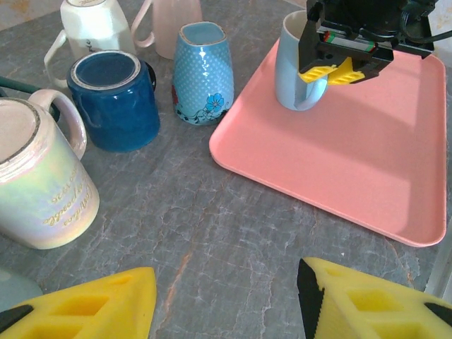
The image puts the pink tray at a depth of 346 mm.
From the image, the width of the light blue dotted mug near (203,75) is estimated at 70 mm.
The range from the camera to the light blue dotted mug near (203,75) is 312 mm.
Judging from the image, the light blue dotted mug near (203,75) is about 119 mm long.
